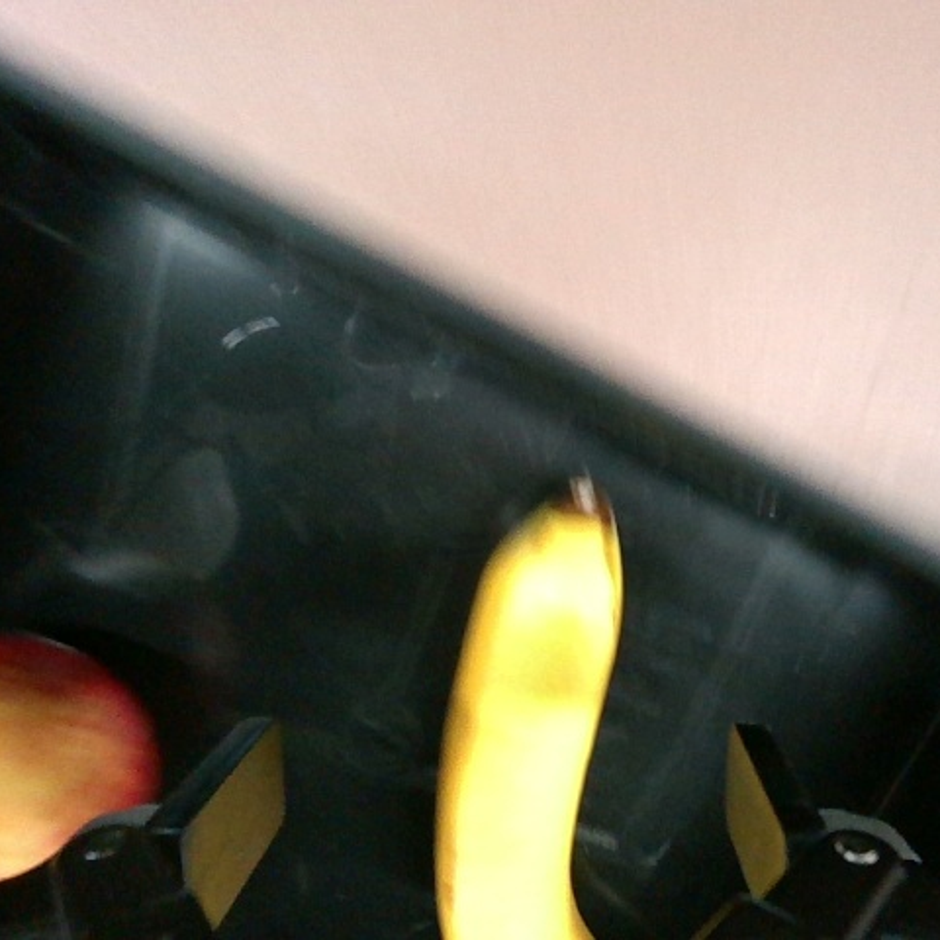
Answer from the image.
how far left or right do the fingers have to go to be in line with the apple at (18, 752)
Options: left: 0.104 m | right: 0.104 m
left: 0.104 m
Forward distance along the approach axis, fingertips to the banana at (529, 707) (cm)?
1.9 cm
